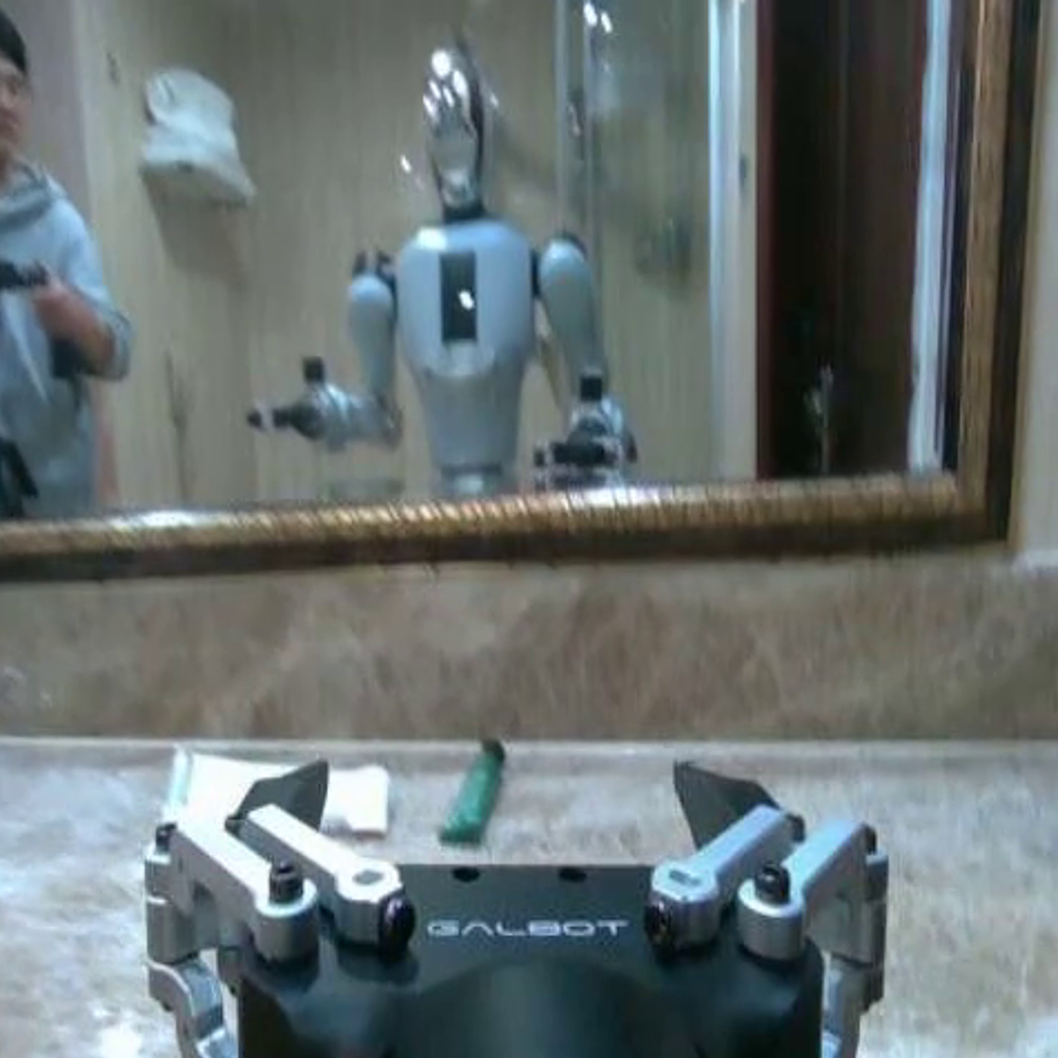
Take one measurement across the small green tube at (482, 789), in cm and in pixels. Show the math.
Physical size ≈ 9.0 cm
Edge pixels: (457, 845), (501, 747)
Size in pixels = √((501 - 457)² + (845 - 747)²) = 107 px
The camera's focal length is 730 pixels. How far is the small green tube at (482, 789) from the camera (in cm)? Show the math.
Depth = focal length × physical size / size in pixels = 730 × 9.0 / 107 = 61.4 cm
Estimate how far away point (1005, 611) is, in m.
0.60
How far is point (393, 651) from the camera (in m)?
0.69
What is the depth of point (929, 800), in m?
0.55
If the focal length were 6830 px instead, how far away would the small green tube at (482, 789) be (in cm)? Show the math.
Depth = focal length × physical size / size in pixels = 6830 × 9.0 / 107 = 574.5 cm
